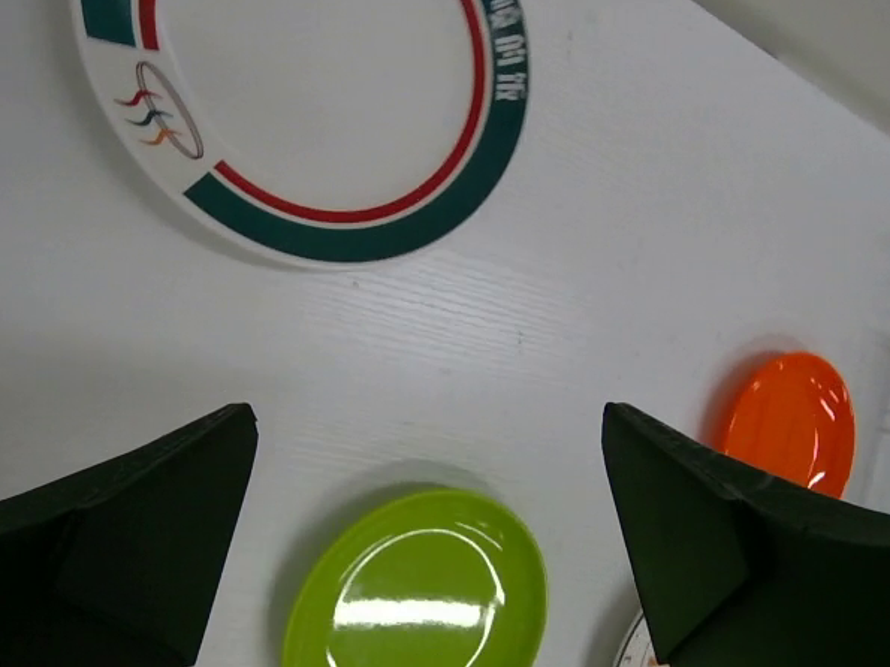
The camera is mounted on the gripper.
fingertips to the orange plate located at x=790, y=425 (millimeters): 390
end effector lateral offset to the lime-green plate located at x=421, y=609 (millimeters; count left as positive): 8
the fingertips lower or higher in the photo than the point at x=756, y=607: higher
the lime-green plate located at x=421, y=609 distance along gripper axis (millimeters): 8
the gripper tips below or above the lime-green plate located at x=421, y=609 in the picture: above
